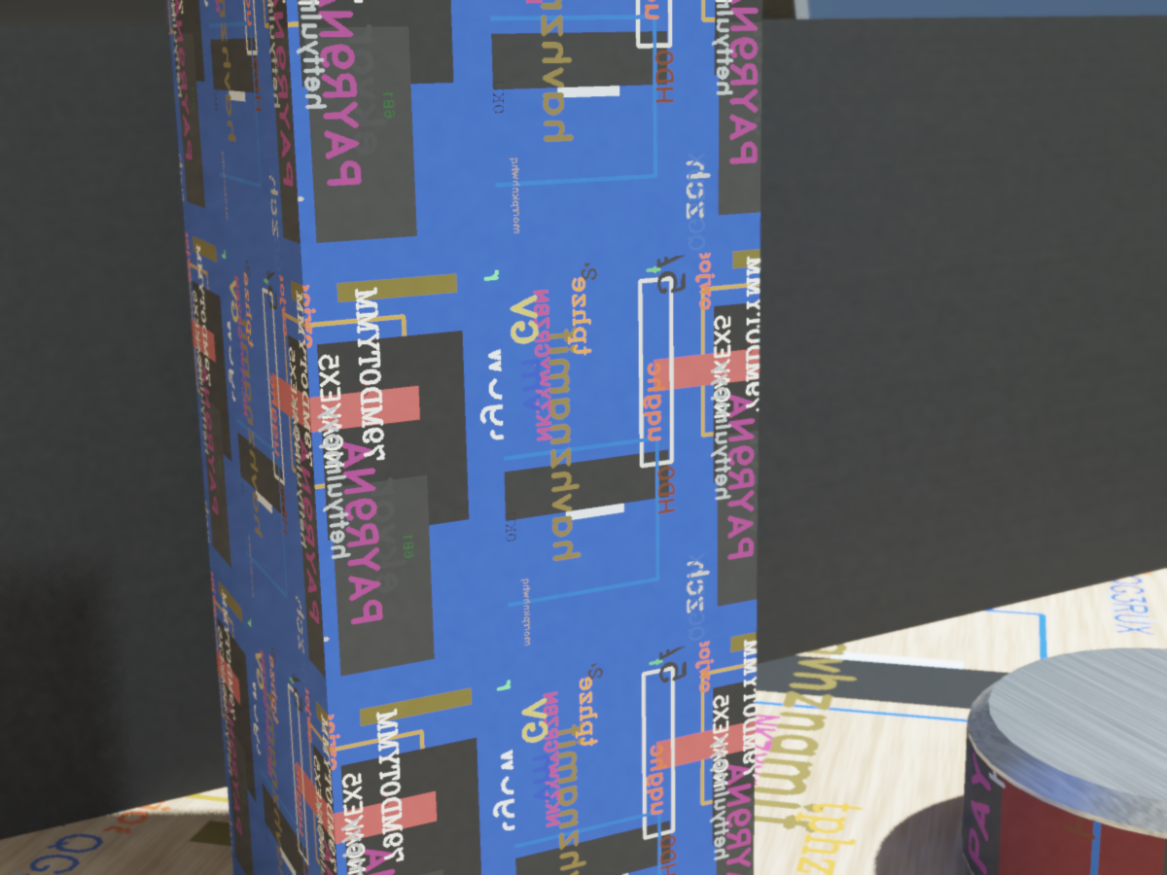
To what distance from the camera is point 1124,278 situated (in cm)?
47.7

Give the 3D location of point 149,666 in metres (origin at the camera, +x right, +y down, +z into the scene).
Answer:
(-0.096, 0.051, 0.357)

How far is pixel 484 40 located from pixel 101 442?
15.3 cm

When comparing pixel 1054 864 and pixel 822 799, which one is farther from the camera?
pixel 822 799

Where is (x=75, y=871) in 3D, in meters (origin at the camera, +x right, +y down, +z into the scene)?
(-0.105, 0.090, 0.335)

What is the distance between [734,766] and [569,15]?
0.422 feet

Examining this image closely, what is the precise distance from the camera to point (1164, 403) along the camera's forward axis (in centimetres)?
49.6

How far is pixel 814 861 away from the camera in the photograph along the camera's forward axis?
13.13 inches

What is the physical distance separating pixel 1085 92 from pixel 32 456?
0.300m

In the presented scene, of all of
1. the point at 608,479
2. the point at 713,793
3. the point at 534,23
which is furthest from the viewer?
the point at 713,793

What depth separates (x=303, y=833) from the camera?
0.266m

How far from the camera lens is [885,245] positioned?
1.415 ft

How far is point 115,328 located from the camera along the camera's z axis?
33.8 centimetres

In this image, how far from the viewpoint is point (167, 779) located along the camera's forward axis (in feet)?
1.195

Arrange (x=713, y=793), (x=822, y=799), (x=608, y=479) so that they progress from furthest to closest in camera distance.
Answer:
(x=822, y=799), (x=713, y=793), (x=608, y=479)

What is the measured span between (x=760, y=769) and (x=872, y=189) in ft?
0.509

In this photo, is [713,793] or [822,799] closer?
[713,793]

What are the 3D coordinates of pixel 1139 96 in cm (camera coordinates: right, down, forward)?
(16.0, -9.8, 46.5)

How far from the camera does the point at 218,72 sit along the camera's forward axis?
25.8 centimetres

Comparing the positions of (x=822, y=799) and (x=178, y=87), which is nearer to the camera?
(x=178, y=87)

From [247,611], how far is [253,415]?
4.1 cm

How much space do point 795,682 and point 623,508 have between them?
184 millimetres

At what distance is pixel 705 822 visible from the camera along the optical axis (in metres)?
0.278
